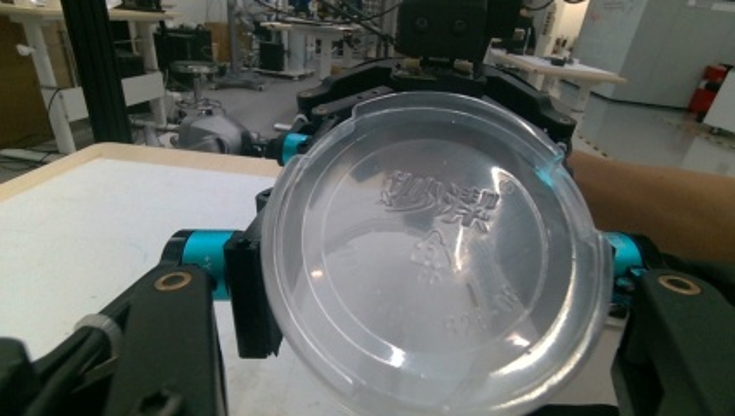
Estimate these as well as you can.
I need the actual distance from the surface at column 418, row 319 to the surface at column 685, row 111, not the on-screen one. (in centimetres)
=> approx. 636.1 cm
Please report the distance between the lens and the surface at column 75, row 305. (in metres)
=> approx. 0.290 m
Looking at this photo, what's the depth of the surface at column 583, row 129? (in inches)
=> approx. 146.0 in
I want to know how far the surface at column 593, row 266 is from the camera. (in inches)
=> approx. 3.2 in
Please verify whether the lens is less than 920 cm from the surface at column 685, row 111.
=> yes
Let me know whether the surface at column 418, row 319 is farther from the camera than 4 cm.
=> yes
